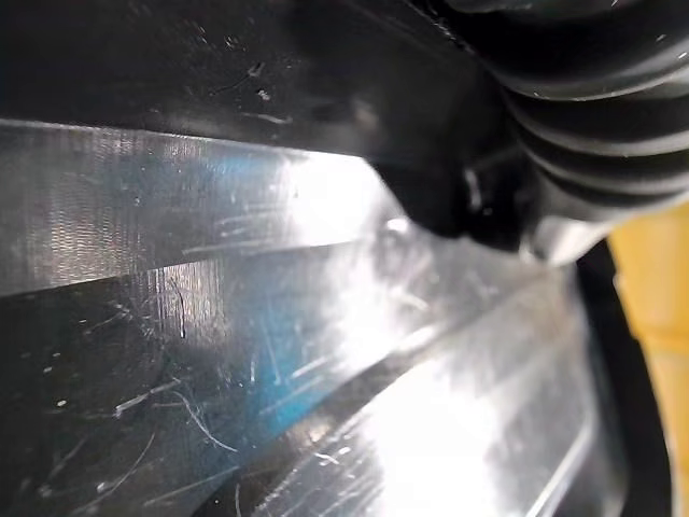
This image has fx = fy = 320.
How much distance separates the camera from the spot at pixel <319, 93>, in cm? 8.1 cm
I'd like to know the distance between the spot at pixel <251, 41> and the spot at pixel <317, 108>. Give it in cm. 2.0 cm
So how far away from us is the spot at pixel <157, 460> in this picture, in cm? 6.2 cm
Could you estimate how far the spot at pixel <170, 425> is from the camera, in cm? 6.4 cm
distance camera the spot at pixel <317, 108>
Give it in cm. 8.3 cm
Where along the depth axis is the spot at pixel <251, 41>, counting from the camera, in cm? 7.1 cm
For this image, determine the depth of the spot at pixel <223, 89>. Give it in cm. 7.0 cm
